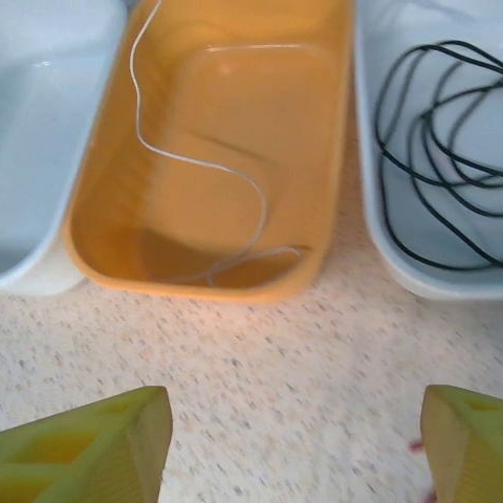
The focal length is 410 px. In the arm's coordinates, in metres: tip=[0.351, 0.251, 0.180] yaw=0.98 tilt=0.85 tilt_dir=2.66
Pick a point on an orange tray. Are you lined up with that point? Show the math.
Orange tray: at (100, 210)
Where the gripper would land, going straight down: (330, 416)
Offset right in the image ≈ -0.142 m
Offset up in the image ≈ 0.126 m
Image right, in the arm's axes = (cos(yaw), sin(yaw)) = (cos(0.98), sin(0.98)) = (0.557, 0.830)
Image up, in the arm's axes = (-sin(yaw), cos(yaw)) = (-0.830, 0.557)
Move = offset right × image right + offset up × image up = -0.142 × (0.557, 0.830) + 0.126 × (-0.830, 0.557) = (-0.184, -0.048) m
New position = tip + move = (0.351, 0.251) + (-0.184, -0.048) = (0.167, 0.203) m
Length of the move = √((-0.184)² + (-0.048)²) = 0.190 m
Lined up (within 0.02 m)? 0.190 ≥ 0.02, so no
